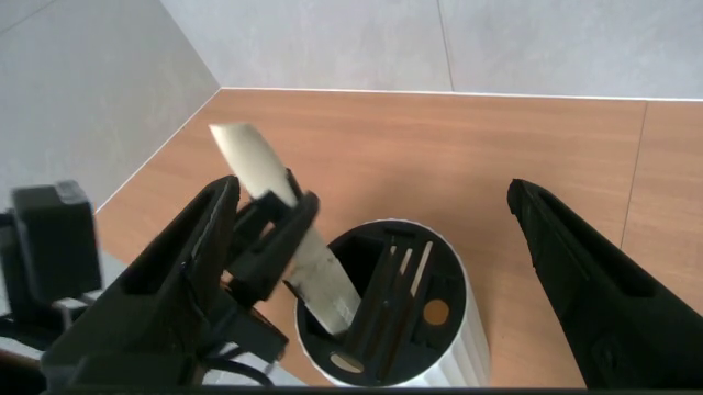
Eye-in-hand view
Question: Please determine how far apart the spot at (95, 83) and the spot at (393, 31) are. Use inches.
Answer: Roughly 29.9 inches in a straight line.

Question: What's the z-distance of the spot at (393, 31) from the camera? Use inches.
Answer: Depth: 26.5 inches.

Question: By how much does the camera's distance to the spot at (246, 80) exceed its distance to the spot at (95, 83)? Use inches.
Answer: Estimated 7.4 inches.

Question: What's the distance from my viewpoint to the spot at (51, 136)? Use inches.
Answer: 33.7 inches, roughly.

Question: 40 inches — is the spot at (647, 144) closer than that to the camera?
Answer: Yes

